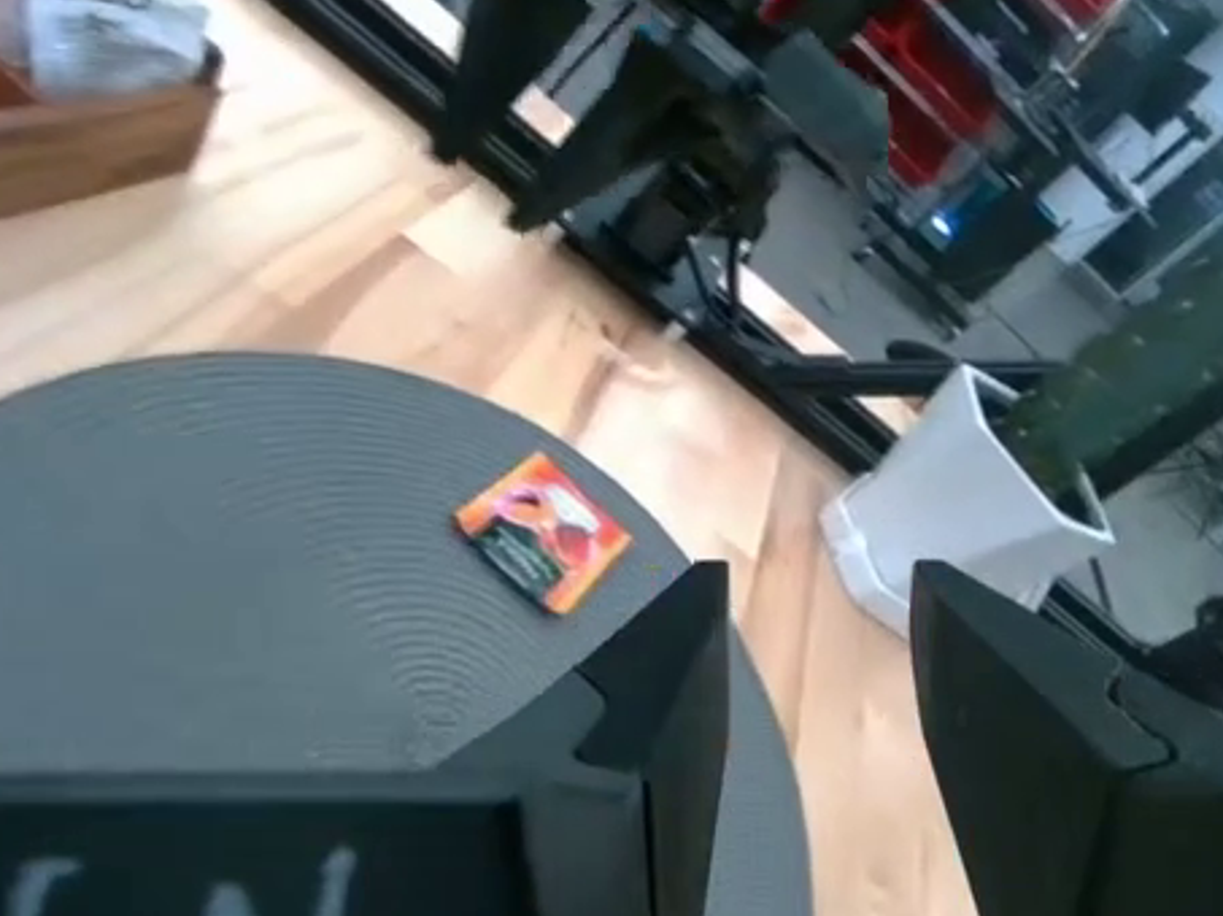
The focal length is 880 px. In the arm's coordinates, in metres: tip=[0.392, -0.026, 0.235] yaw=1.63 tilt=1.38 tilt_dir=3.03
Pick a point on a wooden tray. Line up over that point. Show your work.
Wooden tray: at (9, 160)
Going straight down, the gripper lands: below the picture
Offset right in the picture ≈ -0.207 m
Offset up in the picture ≈ 0.246 m
Picture right, in the arm's axes = (cos(yaw), sin(yaw)) = (cos(1.63), sin(1.63)) = (-0.059, 0.998)
Picture up, in the arm's axes = (-sin(yaw), cos(yaw)) = (-0.998, -0.059)
Move = offset right × picture right + offset up × picture up = -0.207 × (-0.059, 0.998) + 0.246 × (-0.998, -0.059) = (-0.233, -0.221) m
New position = tip + move = (0.392, -0.026) + (-0.233, -0.221) = (0.159, -0.247) m
Distance to move = √((-0.233)² + (-0.221)²) = 0.321 m
Already lined up (within 0.02 m)? 0.321 ≥ 0.02, so no
